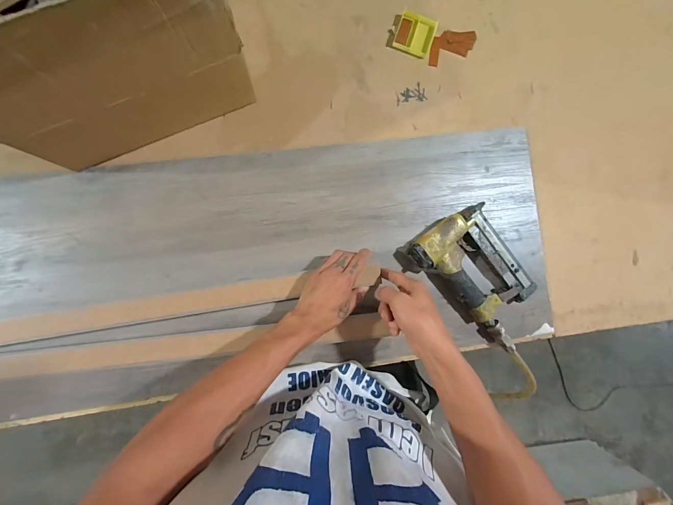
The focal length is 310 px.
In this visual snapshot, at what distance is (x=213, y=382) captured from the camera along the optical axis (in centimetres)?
34.2

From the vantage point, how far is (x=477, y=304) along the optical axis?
19.84 inches

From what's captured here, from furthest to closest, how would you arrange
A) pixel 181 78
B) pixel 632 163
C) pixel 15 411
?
1. pixel 632 163
2. pixel 15 411
3. pixel 181 78

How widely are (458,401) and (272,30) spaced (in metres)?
0.631

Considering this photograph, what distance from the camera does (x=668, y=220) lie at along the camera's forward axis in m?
0.582

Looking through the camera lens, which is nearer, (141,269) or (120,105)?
(120,105)

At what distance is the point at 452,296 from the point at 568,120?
0.401 m

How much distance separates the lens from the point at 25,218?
1.593ft

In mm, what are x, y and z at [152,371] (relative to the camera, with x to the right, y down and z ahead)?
(-284, 185, 479)

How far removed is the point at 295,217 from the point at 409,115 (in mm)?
271

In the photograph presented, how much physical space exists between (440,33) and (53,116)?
60.2 cm

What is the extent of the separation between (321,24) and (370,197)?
12.54 inches

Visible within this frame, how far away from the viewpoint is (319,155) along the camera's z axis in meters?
0.526

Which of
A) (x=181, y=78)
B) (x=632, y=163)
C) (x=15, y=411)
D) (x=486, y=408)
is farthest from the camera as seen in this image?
(x=632, y=163)

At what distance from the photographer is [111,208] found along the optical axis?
1.591 feet

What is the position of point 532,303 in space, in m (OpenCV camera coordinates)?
(0.349, 0.090, 0.544)

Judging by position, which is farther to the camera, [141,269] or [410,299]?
[141,269]

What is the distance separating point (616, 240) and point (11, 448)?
216.5 cm

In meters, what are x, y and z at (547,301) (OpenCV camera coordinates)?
(0.379, 0.087, 0.549)

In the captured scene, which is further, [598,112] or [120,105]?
[598,112]

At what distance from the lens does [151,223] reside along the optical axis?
481 mm

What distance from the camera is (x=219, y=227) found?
49.7 centimetres

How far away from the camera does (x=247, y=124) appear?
518 mm
